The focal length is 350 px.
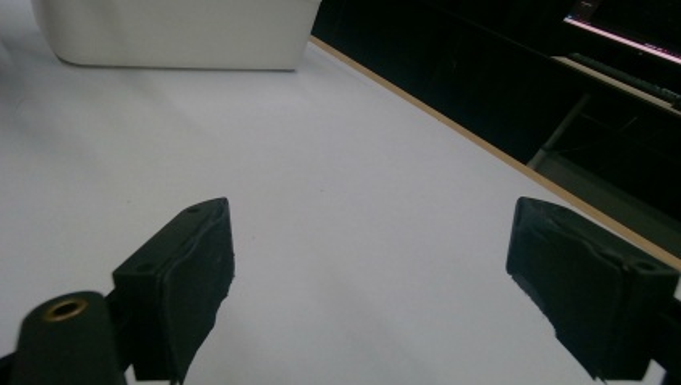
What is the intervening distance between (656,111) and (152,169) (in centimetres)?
115.2

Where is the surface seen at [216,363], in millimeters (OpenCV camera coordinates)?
(-55, 76, 154)

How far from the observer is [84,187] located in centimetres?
20.7

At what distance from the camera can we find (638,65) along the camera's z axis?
1.303 metres

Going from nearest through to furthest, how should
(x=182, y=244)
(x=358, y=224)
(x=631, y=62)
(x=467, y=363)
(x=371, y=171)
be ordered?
1. (x=182, y=244)
2. (x=467, y=363)
3. (x=358, y=224)
4. (x=371, y=171)
5. (x=631, y=62)

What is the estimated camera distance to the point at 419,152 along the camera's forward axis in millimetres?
398

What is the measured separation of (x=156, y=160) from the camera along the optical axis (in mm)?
246

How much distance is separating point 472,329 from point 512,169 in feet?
0.947

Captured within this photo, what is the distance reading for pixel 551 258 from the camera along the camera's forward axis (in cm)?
8.1

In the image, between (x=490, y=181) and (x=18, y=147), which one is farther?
(x=490, y=181)

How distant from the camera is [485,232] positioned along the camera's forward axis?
0.309 meters

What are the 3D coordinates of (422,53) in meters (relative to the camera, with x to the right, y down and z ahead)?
(0.360, -0.608, 1.534)

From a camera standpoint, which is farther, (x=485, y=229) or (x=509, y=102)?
(x=509, y=102)

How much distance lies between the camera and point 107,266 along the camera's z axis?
173mm

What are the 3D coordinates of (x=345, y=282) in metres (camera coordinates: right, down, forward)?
(0.003, 0.055, 0.213)

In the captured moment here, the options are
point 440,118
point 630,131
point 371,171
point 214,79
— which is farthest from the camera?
point 630,131

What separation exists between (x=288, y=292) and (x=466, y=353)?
0.354ft

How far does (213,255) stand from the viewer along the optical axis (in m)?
0.082

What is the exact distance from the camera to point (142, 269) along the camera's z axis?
61 mm

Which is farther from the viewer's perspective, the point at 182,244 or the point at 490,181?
the point at 490,181

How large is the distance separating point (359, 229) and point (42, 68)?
0.296 meters

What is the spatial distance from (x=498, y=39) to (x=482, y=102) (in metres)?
0.680

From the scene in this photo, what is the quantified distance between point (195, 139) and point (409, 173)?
0.200m
